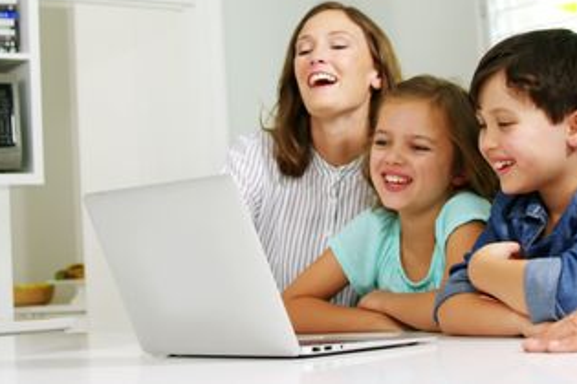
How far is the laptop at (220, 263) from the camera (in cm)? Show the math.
Edges: (84, 200), (426, 339)
Actual span: about 40.3 cm
Span in the image = sqrt((426 - 84)^2 + (339 - 200)^2) = 369 px
Focal length: about 1320 px
Depth = focal length * actual span / span in the image = 1320 * 40.3 / 369 = 144.2 cm
